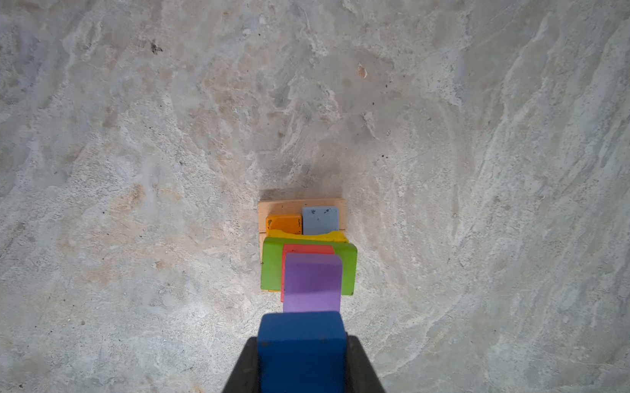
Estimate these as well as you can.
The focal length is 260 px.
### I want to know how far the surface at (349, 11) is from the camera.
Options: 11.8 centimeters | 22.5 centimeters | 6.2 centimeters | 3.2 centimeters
22.5 centimeters

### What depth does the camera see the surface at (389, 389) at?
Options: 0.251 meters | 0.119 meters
0.251 meters

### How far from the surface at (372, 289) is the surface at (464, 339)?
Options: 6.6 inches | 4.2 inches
4.2 inches

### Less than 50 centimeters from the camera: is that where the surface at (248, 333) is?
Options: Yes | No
Yes

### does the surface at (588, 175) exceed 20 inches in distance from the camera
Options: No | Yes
No

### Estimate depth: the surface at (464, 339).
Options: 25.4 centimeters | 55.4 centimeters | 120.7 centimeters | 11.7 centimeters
25.4 centimeters

